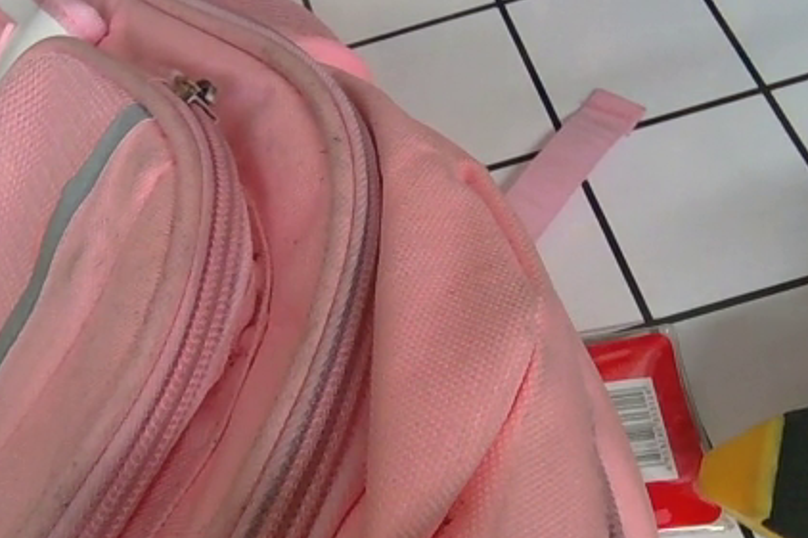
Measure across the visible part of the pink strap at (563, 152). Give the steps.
Real span ≈ 2.7 cm
Opposite edges: (546, 138), (588, 173)
Apparent span = √((588 - 546)² + (173 - 138)²) = 55 px
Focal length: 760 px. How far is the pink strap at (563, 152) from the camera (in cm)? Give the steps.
Depth = focal length · real span / apparent span = 760 · 2.7 / 55 = 37.3 cm
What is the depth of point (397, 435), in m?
0.107
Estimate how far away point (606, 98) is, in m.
0.373
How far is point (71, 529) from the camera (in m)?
0.132
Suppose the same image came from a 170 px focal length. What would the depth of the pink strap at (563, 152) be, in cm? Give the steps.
Depth = focal length · real span / apparent span = 170 · 2.7 / 55 = 8.3 cm
